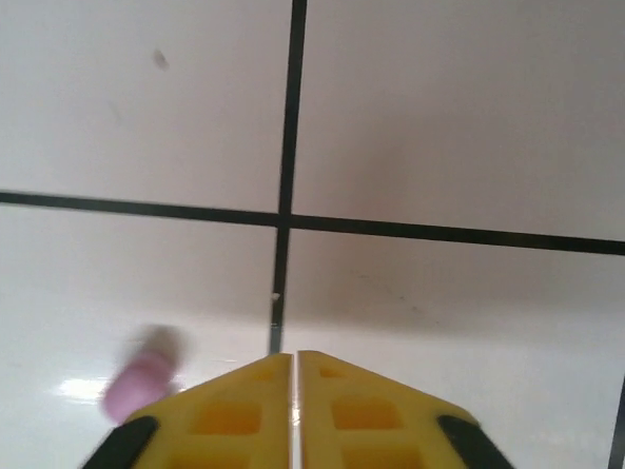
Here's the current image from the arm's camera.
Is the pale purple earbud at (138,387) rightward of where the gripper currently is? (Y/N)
N.

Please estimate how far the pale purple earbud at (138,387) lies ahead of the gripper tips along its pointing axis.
2.1 cm.

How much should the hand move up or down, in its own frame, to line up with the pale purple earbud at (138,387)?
2.8 cm down.

